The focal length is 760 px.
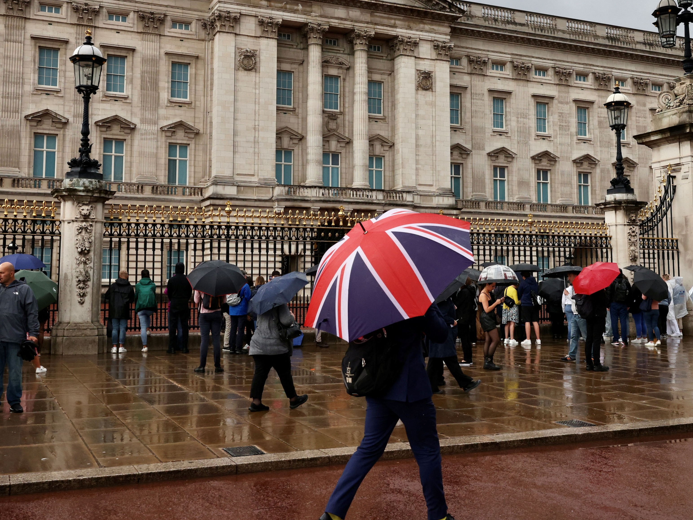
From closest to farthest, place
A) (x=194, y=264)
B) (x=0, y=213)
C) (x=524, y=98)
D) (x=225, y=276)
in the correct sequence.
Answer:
(x=225, y=276) < (x=0, y=213) < (x=194, y=264) < (x=524, y=98)

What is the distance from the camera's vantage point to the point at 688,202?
17334mm

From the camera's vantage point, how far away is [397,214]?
5.01m

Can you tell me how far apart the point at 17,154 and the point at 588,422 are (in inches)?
1343

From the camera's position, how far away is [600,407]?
941cm

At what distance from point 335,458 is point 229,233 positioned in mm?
9787

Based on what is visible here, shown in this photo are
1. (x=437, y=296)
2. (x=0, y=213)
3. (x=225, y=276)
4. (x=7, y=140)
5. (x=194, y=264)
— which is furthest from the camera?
(x=7, y=140)

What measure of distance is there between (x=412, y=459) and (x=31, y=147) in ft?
113

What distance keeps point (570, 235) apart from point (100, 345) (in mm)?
11574

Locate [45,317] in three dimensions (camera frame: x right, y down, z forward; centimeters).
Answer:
(-580, 109, 1457)

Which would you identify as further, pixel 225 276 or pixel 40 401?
pixel 225 276

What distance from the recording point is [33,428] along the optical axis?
806 cm

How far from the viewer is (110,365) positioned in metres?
13.5

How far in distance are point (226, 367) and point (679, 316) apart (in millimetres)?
11030

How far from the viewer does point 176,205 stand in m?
37.9

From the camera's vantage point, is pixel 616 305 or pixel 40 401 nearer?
pixel 40 401

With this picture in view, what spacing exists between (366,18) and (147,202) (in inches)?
618

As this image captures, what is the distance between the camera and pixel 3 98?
35956 mm

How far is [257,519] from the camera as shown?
5.40 m

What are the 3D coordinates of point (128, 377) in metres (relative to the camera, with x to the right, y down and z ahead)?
(-3.42, 1.83, 11.94)

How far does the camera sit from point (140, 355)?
49.8ft

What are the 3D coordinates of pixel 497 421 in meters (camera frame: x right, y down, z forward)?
(1.68, 1.79, 8.55)

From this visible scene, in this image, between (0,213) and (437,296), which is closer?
(437,296)
